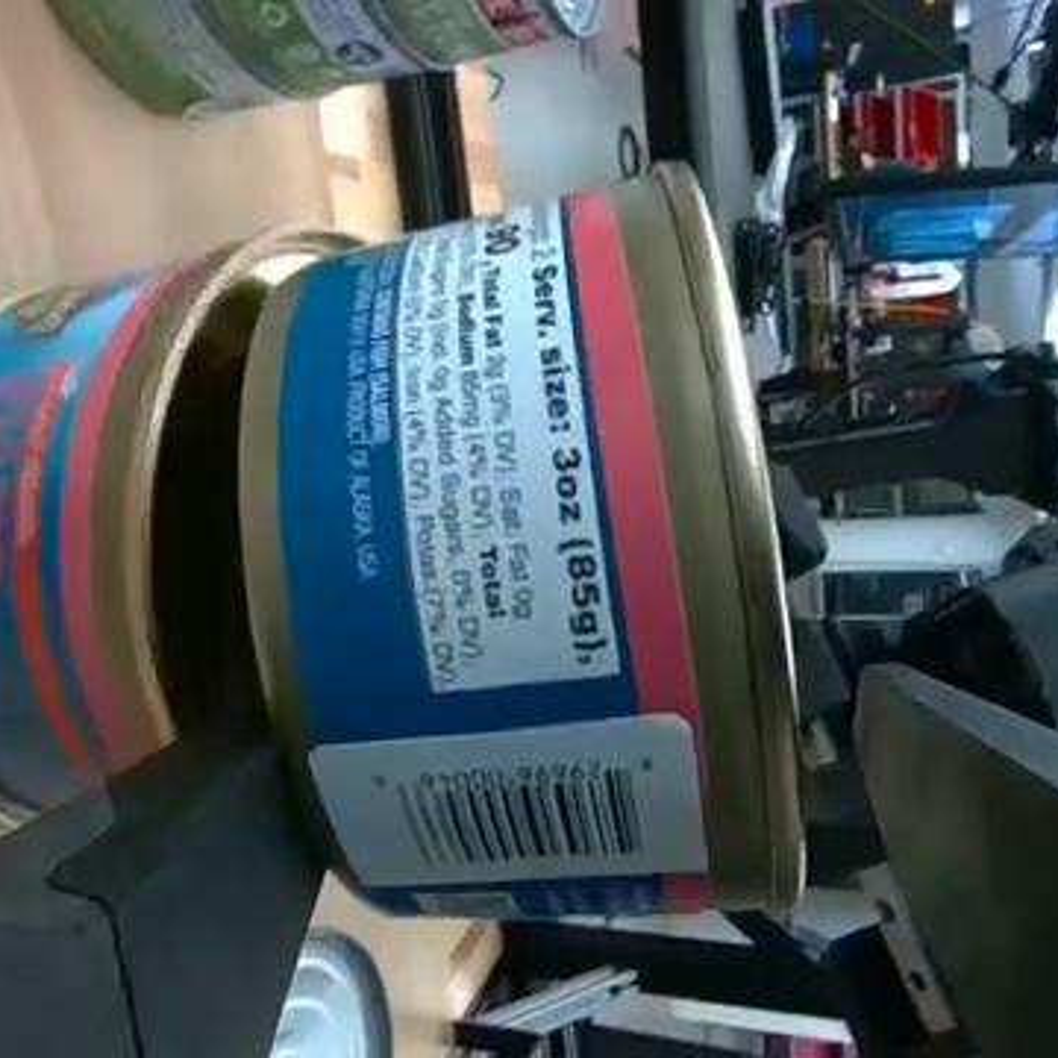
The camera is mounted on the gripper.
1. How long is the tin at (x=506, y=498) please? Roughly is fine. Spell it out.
Seven centimetres
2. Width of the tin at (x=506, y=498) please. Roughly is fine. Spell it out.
Five centimetres
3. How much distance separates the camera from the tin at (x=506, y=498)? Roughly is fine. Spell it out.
Eight centimetres
